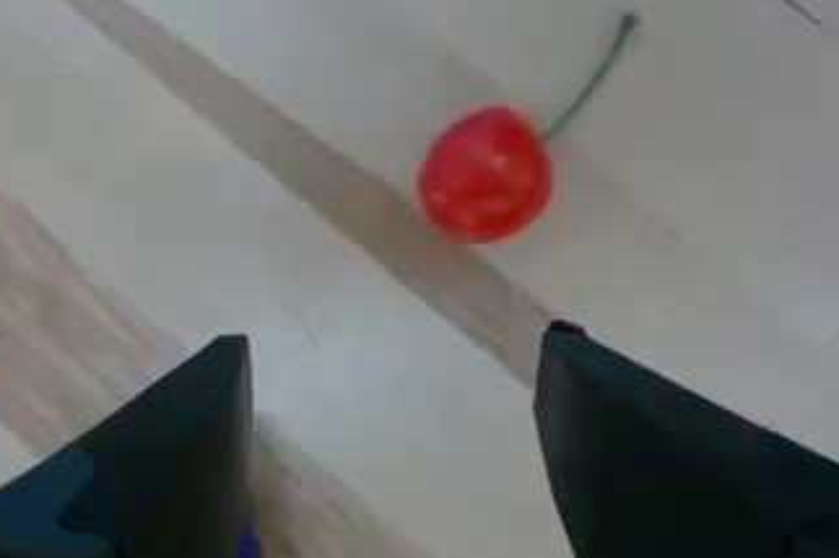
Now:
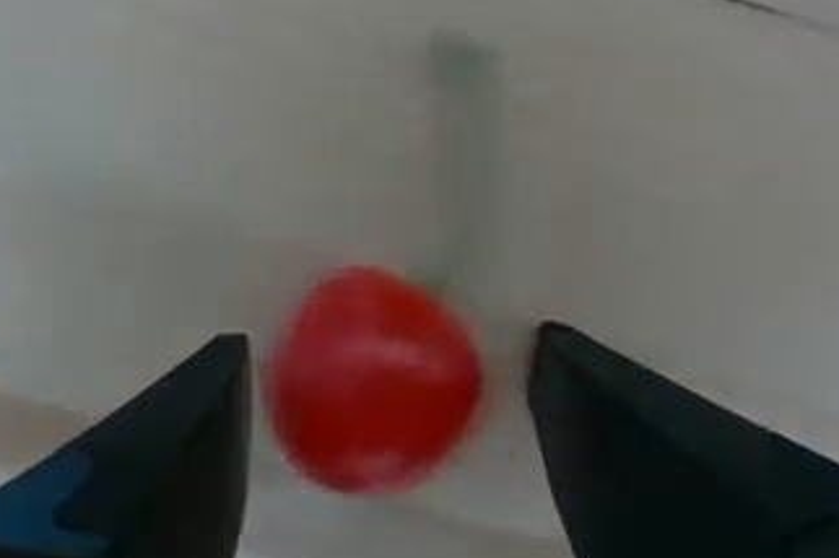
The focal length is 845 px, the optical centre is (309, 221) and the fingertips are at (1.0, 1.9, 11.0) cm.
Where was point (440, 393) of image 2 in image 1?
[520, 194]
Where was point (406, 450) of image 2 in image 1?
[487, 221]
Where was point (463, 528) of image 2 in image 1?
[504, 282]
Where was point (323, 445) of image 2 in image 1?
[442, 204]
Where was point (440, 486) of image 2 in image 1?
[498, 246]
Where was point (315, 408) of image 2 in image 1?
[445, 181]
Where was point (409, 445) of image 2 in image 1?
[490, 218]
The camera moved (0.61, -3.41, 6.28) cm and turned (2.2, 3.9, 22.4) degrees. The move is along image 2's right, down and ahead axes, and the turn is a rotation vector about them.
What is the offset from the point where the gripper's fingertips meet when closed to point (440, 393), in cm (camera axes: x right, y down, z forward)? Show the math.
Match in image 1: (520, 194)
Lens distortion: small
With the camera's turn undone = (520, 194) rotated by (-2.2, -3.9, -22.4) degrees = (441, 160)
Parallax in y = 160 - 393 = -233 px
Pixels from centre = 160 - 221 = -61 px
Depth = (focal length * move down - pixels from centre * move ahead) / parallax = (845 * (-3.41) - (-61) * 6.28) / (-233) = (-2881.45 - (-383.08)) / (-233) = -2498.37 / (-233) = 10.7 cm
Right of the camera = (x - centre x) * depth / focal length = (440 - 309) * 10.7 / 845 = 1.7 cm
Down from the camera = (y - centre y) * depth / focal length = (393 - 221) * 10.7 / 845 = 2.2 cm
From the fingertips = (right, down, depth) - fingertips = (1.7, 2.2, 10.7) - (1.0, 1.9, 11.0) = (0.7, 0.3, -0.3) cm
Between the fingers? yes
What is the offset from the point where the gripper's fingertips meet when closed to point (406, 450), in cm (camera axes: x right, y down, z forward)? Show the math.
Match in image 1: (487, 221)
Lens distortion: small
With the camera's turn undone = (487, 221) rotated by (-2.2, -3.9, -22.4) degrees = (422, 196)
Parallax in y = 196 - 450 = -254 px
Pixels from centre = 196 - 221 = -25 px
Depth = (focal length * move down - pixels from centre * move ahead) / parallax = (845 * (-3.41) - (-25) * 6.28) / (-254) = (-2881.45 - (-157)) / (-254) = -2724.45 / (-254) = 10.7 cm
Right of the camera = (x - centre x) * depth / focal length = (406 - 309) * 10.7 / 845 = 1.2 cm
Down from the camera = (y - centre y) * depth / focal length = (450 - 221) * 10.7 / 845 = 2.9 cm
From the fingertips = (right, down, depth) - fingertips = (1.2, 2.9, 10.7) - (1.0, 1.9, 11.0) = (0.2, 1.0, -0.3) cm
Between the fingers? yes
